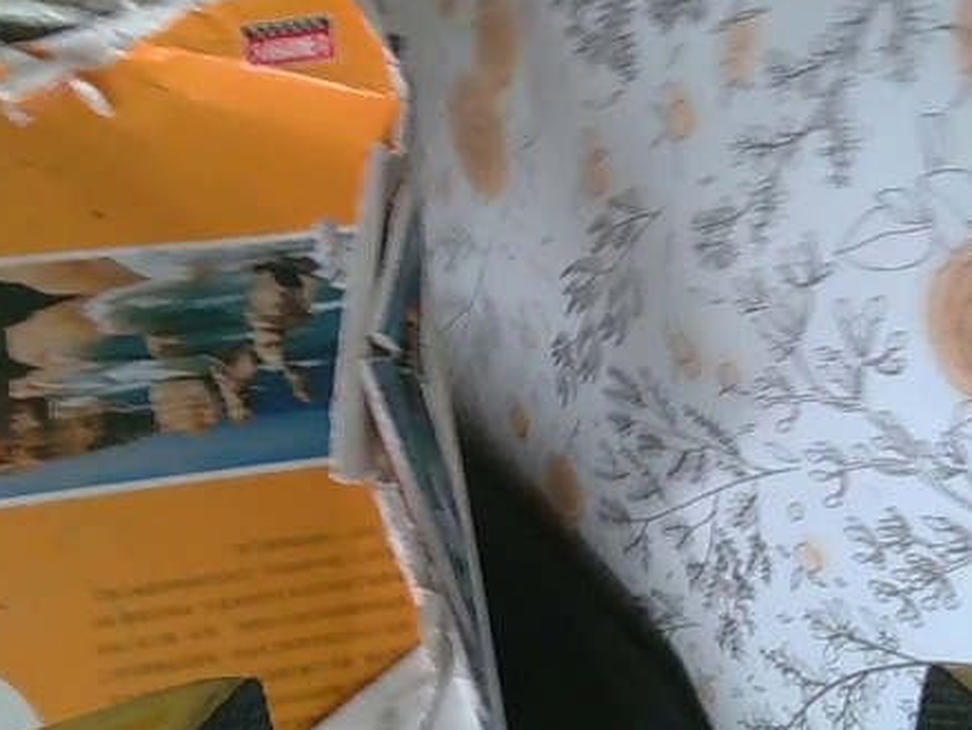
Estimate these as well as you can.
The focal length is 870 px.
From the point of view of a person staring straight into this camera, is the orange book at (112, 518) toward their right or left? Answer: right
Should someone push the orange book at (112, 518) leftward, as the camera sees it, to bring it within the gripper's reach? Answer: no
